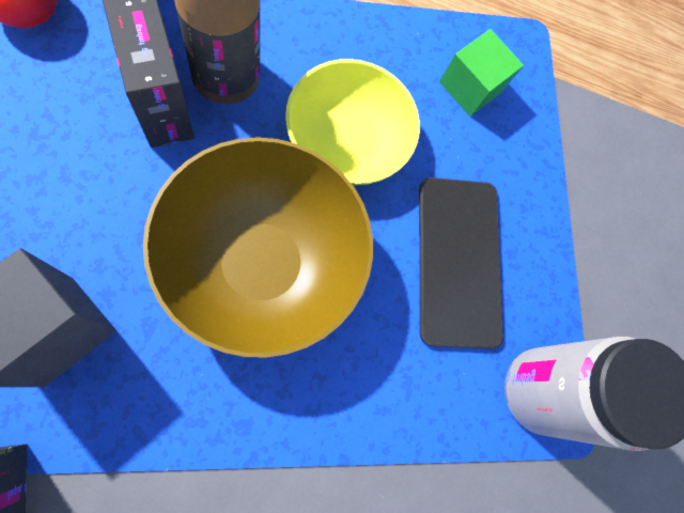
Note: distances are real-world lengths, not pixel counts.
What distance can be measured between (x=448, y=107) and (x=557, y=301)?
0.682 ft

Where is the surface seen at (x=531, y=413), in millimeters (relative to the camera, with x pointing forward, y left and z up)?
(407, -146, -120)

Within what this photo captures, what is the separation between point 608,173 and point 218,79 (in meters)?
0.378

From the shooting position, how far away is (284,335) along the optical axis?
0.406 metres

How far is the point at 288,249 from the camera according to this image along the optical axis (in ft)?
1.469

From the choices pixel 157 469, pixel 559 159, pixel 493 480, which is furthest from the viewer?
pixel 559 159

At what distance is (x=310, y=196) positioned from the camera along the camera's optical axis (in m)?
0.439

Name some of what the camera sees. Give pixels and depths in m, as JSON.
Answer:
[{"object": "bowl", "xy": [258, 247], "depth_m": 0.444}, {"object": "phone", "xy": [460, 264], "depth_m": 0.463}, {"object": "jar", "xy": [601, 392], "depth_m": 0.325}, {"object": "cube", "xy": [480, 72], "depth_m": 0.469}]

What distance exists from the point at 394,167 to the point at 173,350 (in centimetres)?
23.6

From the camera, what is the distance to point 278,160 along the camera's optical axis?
0.422 meters

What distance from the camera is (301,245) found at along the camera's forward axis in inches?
17.70

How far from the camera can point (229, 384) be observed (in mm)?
419

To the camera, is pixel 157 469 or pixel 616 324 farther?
pixel 616 324

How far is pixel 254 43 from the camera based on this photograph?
416 millimetres

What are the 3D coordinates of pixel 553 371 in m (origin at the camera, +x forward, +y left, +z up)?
(0.378, -0.150, -0.082)

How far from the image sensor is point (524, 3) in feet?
4.896

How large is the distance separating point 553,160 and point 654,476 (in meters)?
0.294

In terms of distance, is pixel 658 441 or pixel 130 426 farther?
pixel 130 426
